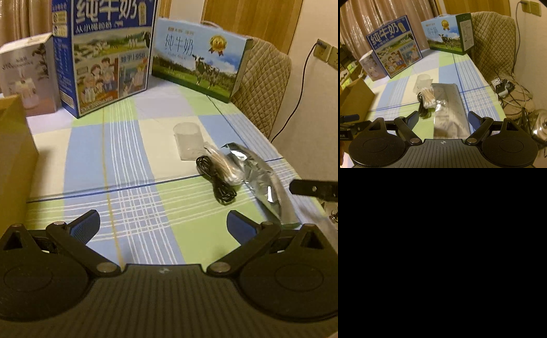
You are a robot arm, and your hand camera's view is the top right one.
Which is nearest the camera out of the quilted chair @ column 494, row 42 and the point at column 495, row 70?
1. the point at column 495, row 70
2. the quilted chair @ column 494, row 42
2.
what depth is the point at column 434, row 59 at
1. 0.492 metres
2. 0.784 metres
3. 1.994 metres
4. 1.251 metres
1.
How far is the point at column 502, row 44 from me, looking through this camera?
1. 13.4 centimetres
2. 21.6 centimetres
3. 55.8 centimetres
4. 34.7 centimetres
3.
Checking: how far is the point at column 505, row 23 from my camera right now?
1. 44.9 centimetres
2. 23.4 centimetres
1.
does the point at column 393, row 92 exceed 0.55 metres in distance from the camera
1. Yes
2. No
2.
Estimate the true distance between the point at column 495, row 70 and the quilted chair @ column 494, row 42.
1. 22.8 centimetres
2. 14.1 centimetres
1.
